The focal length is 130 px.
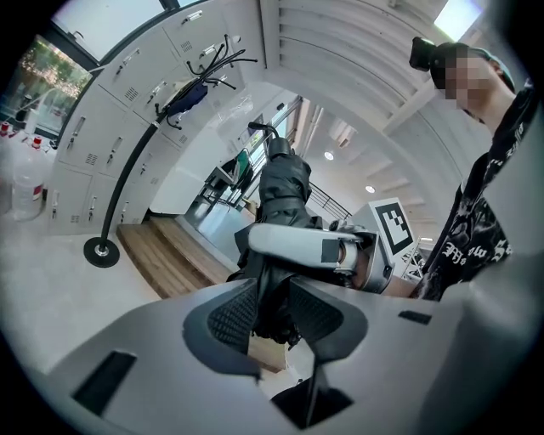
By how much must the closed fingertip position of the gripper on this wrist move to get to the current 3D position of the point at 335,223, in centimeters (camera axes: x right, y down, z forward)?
(8.2, -4.6, 6.1)

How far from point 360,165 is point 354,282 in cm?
629.8

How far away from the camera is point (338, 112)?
128.0 cm

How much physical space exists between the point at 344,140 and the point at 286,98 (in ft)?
9.714

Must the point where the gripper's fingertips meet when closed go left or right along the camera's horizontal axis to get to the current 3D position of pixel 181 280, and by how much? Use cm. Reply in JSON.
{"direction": "left", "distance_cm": 72.2}

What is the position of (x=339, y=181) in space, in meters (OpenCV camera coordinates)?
(3.396, -1.822, 5.845)

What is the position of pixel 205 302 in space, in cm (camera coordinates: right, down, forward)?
(-4.2, 5.3, 6.7)

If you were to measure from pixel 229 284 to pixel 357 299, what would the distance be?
9.1 centimetres

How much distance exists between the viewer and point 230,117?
4.198 feet

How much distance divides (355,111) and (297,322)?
1976 millimetres

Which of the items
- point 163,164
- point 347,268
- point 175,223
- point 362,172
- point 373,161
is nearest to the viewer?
point 347,268

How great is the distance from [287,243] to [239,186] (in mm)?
3009

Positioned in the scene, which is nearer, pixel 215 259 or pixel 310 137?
pixel 215 259

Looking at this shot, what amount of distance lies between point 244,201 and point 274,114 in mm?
3425

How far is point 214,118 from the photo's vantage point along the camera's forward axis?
3.182 ft

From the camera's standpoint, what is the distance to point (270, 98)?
6.190 ft

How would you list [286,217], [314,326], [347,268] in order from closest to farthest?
[314,326] < [347,268] < [286,217]

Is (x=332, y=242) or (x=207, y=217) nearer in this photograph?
(x=332, y=242)

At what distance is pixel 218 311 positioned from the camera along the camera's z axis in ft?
0.214

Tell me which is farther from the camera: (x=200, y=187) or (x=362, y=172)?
(x=362, y=172)

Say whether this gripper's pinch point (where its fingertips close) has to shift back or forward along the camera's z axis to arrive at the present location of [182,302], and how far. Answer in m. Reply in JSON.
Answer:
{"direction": "back", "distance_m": 0.047}

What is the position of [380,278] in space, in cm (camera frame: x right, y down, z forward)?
(9.9, 5.5, 8.9)

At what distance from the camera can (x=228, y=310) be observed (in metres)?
0.074

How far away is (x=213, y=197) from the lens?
223.4 centimetres

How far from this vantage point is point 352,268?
0.102 metres

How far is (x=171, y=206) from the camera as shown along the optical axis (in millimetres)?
1165

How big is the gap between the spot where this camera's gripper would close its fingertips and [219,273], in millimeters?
1261
